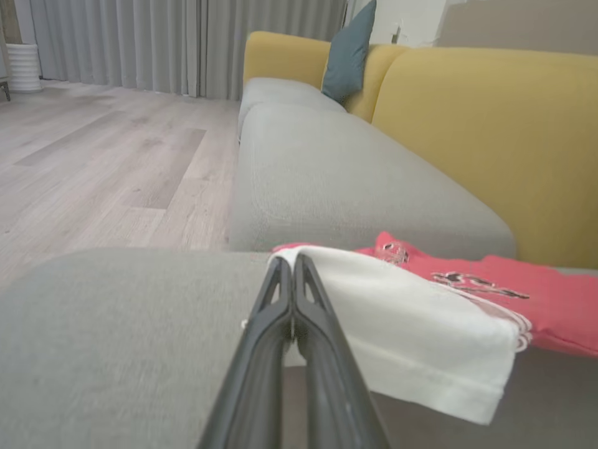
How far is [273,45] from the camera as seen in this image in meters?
2.44

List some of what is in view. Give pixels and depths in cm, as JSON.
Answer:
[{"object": "teal pillow", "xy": [346, 53], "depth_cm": 168.3}, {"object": "mustard-yellow backrest", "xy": [545, 137], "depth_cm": 62.7}]

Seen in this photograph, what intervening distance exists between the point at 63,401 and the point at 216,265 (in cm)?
17.6

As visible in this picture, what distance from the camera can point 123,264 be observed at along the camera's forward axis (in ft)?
1.03

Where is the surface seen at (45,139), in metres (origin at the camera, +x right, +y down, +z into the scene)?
(-1.356, -0.457, 1.567)

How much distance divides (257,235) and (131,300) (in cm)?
27.4

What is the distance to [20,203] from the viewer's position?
1.01 metres

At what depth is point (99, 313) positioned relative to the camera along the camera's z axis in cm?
24.7

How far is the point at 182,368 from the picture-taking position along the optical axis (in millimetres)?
209

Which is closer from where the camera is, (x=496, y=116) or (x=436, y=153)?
(x=496, y=116)

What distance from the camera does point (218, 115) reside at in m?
2.62

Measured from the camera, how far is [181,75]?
10.495 ft

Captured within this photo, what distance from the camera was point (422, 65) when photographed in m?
1.14

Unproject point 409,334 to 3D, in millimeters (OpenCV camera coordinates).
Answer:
(46, 46, 125)

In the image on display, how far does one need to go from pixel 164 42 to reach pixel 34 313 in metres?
3.56

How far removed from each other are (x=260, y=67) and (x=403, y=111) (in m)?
1.73

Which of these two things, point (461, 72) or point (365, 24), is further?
point (365, 24)

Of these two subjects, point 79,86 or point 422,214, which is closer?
point 422,214
